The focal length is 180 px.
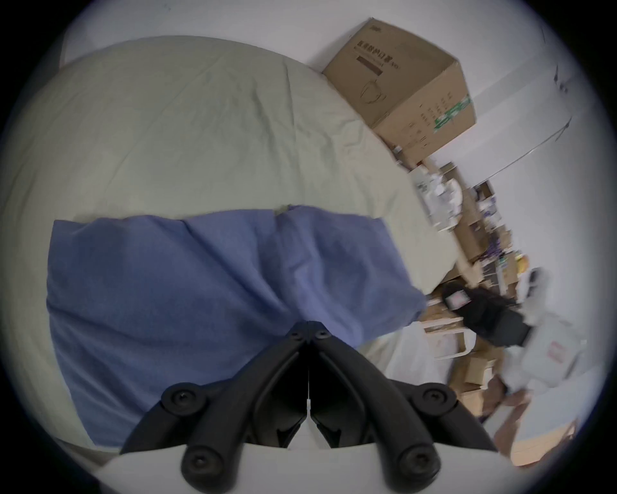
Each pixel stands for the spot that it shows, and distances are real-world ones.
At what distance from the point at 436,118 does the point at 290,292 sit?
3.078ft

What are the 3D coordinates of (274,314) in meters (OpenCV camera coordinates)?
(-0.028, 0.055, 0.143)

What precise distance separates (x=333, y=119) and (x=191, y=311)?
20.28 inches

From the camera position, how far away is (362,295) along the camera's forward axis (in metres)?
0.18

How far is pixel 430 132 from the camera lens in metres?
0.64

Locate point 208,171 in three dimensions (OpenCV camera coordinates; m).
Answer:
(-0.107, -0.081, 0.167)

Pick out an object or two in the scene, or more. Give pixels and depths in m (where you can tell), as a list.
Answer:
- shirt (186, 283): 0.116 m
- box (404, 97)

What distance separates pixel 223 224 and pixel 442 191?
911mm

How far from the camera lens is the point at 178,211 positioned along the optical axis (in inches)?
5.40

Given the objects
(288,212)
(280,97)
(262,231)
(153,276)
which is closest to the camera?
(153,276)

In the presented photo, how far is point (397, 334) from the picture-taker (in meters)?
0.25

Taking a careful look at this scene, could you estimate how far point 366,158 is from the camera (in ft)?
1.36

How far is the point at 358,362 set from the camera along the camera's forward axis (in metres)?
0.06

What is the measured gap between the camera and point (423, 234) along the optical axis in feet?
1.53

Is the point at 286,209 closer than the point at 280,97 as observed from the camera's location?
Yes

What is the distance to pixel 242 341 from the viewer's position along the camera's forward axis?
0.13 m

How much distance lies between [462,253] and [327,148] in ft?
4.58

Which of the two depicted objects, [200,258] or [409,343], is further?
[409,343]
